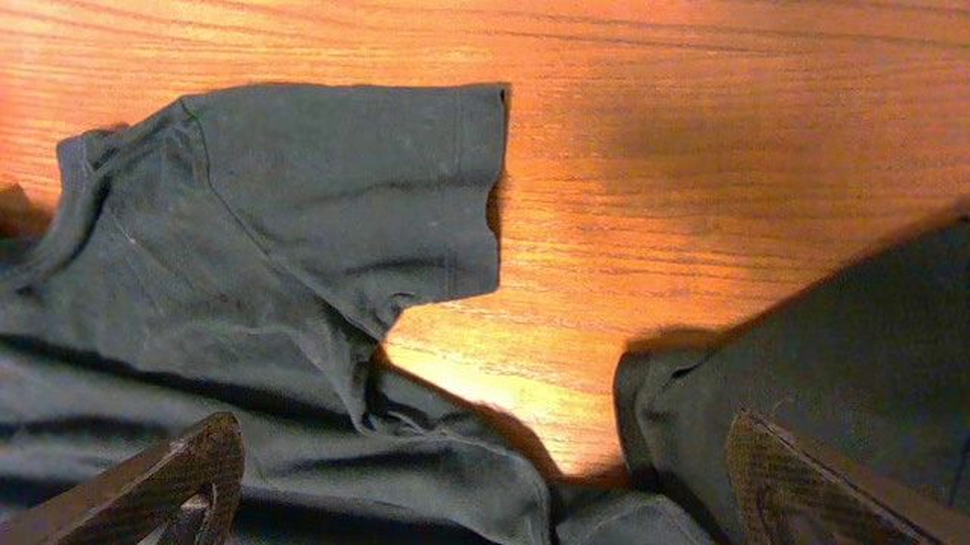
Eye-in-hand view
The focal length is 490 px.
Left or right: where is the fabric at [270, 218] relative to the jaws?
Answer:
Left.
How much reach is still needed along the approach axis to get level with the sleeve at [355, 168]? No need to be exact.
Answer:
~0.19 meters.
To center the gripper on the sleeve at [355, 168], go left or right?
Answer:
Left.
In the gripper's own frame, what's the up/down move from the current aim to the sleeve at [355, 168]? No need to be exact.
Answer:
0.01 meters up.
